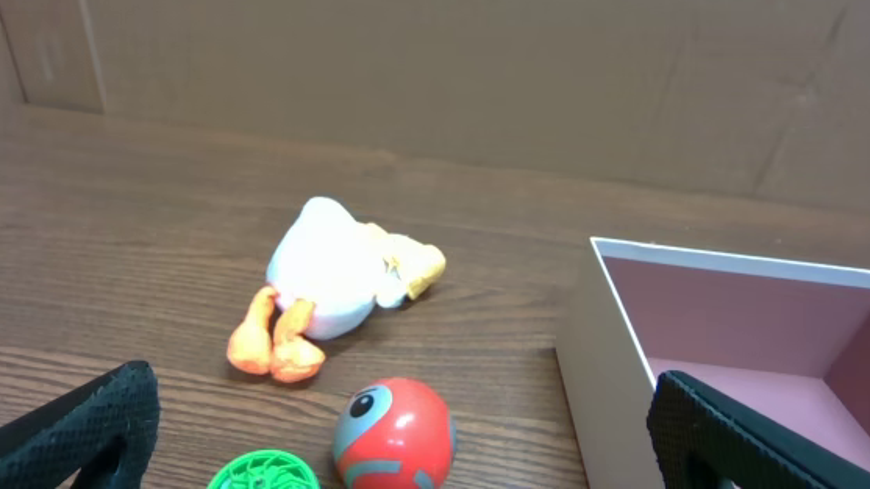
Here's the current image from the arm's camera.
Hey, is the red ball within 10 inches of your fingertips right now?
Yep.
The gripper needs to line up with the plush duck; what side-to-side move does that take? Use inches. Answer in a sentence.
Laterally, the plush duck lies away from the gripper tips by 1.5 inches left.
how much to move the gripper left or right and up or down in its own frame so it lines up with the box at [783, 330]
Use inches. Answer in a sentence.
The alignment correction needed for the box at [783, 330] in gripper coordinates is 9.1 inches right and 5.2 inches down.
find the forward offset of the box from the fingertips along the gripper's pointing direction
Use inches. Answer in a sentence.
The forward distance from the fingertips along the approach axis to the box is 6.9 inches.
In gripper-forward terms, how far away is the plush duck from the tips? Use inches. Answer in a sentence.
Counting only the direction the gripper points, the plush duck is ahead of the jaw tips by 7.8 inches.
